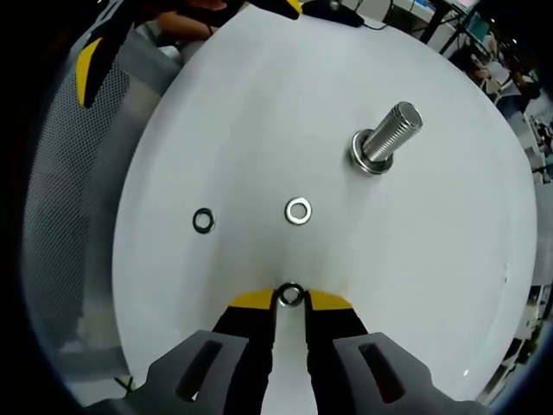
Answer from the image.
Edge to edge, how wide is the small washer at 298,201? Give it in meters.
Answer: 0.018 meters
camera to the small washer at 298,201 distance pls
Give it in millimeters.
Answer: 129 millimeters
